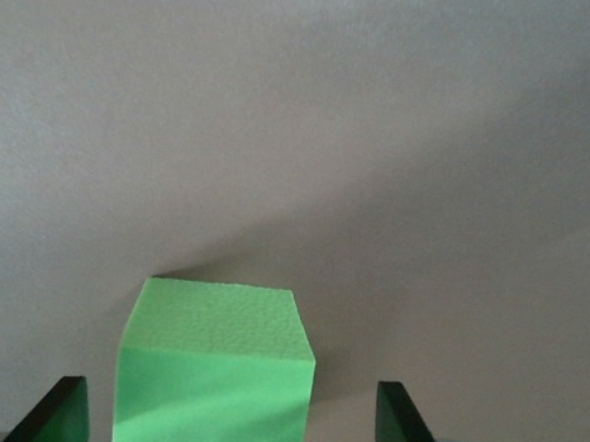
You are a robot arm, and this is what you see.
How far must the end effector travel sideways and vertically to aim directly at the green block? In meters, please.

0.003 m left, 0.022 m up

